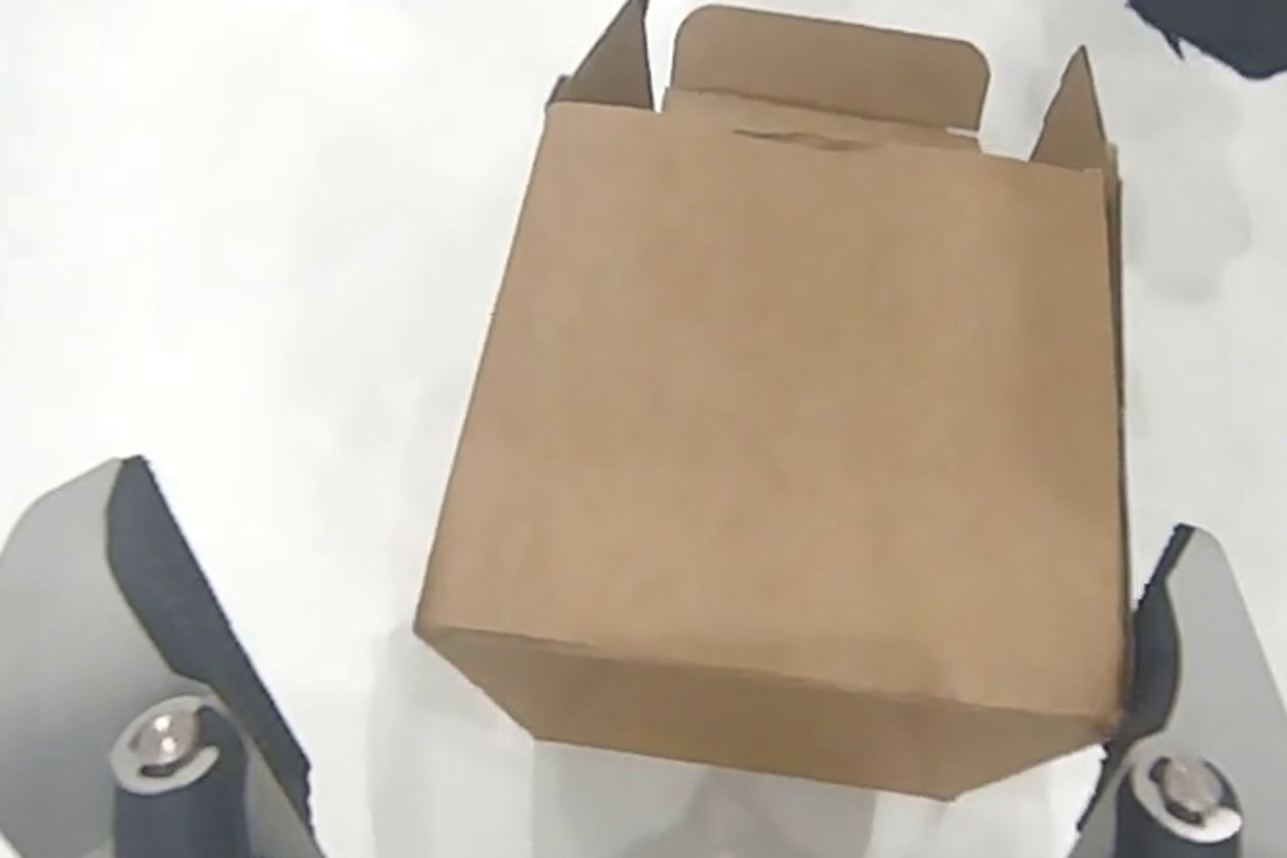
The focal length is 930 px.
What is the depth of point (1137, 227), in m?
0.228
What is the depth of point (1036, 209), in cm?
12.9
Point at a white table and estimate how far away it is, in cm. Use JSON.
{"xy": [97, 37], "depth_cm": 25.0}
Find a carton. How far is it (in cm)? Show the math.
Pixel: (791, 424)
Endpoints: (482, 354), (1123, 442)
Size in the image = sqrt((1123 - 482)^2 + (442 - 354)^2) = 647 px
Real size: about 8.1 cm
Distance = focal length * real size / size in the image = 930 * 8.1 / 647 = 11.6 cm
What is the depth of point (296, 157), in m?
0.234
